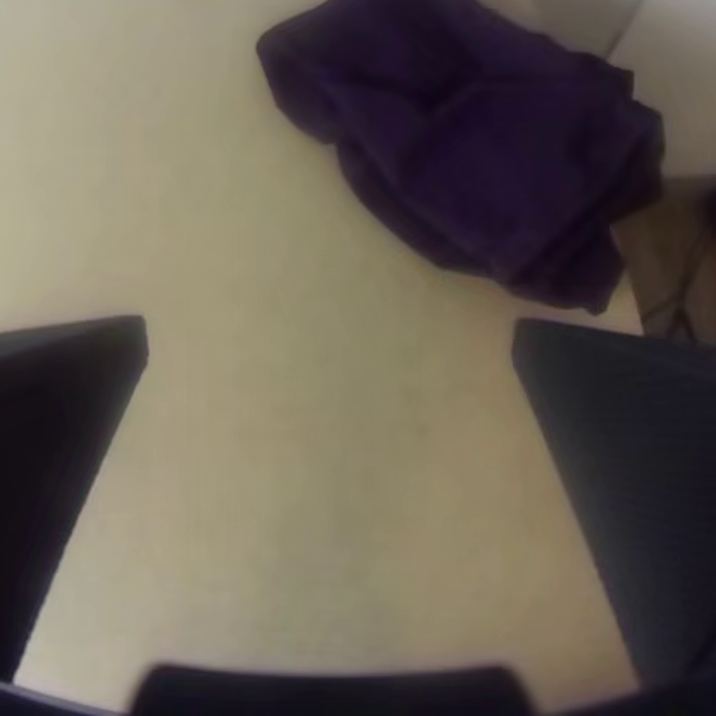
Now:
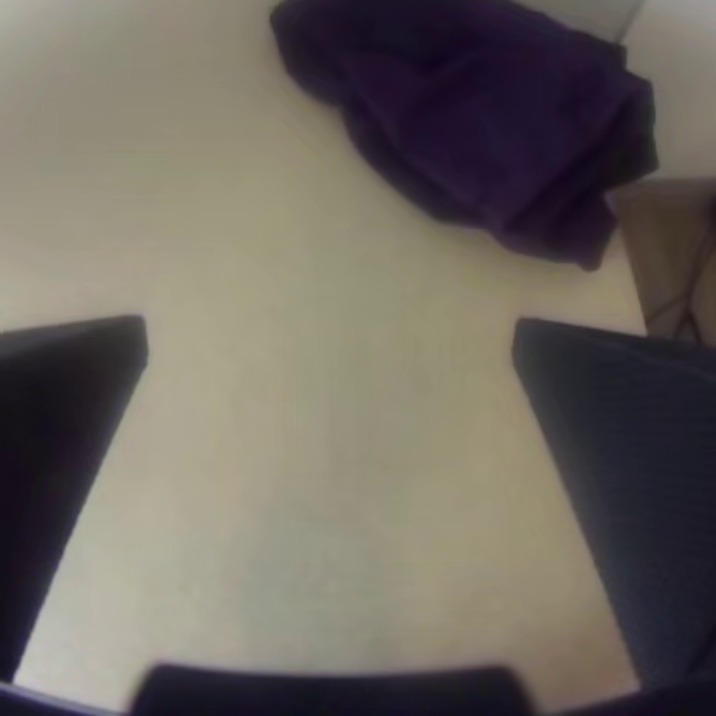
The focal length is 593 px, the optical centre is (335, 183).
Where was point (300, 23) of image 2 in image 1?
[289, 53]
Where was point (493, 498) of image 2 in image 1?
[498, 548]
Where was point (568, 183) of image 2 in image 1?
[577, 231]
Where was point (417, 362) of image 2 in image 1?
[420, 415]
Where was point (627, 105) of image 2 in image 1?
[638, 146]
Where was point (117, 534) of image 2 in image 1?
[122, 595]
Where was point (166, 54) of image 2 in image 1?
[148, 86]
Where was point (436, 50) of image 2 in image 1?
[435, 84]
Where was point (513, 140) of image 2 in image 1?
[520, 186]
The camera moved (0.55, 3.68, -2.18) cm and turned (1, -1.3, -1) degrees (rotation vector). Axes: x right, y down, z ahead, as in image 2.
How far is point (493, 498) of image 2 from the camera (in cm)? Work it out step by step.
Same point in image 1: (498, 548)
Lens distortion: too large to triangulate
Estimated depth ≈ 31.9 cm
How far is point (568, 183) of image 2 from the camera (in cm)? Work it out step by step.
Same point in image 1: (577, 231)
Lens distortion: too large to triangulate
Estimated depth ≈ 34.8 cm
